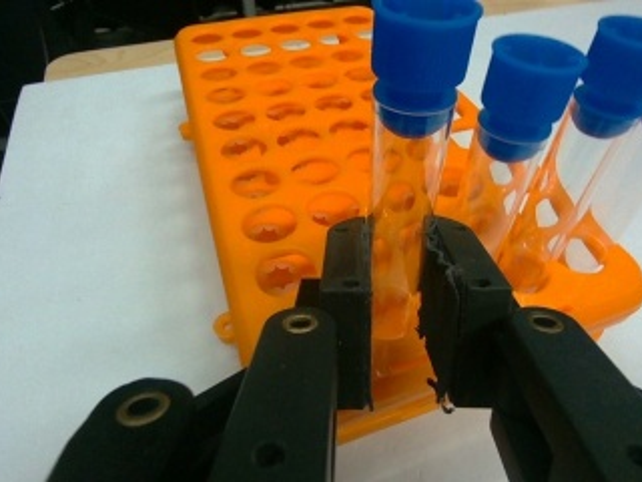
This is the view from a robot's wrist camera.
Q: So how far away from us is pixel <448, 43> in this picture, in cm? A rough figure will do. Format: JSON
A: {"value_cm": 6}
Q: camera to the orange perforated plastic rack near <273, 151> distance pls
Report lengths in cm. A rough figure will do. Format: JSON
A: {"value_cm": 18}
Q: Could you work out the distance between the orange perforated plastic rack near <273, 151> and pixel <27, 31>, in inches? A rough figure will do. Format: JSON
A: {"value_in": 51}
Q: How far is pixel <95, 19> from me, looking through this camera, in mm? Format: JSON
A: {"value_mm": 1744}
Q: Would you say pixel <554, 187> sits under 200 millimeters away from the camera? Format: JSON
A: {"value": true}
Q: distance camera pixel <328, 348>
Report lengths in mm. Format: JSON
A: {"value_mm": 66}
